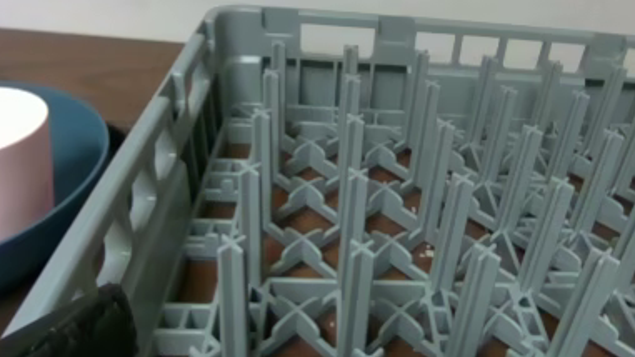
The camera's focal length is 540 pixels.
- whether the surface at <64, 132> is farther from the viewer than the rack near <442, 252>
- Yes.
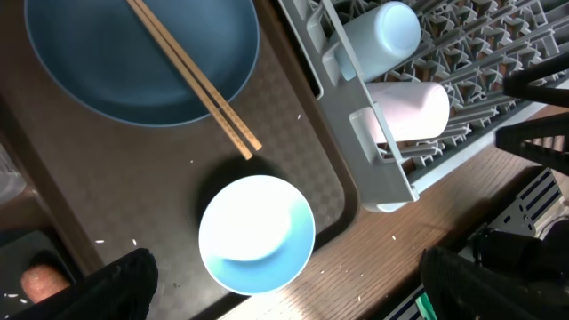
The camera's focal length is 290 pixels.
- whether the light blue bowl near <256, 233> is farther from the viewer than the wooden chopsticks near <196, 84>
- Yes.
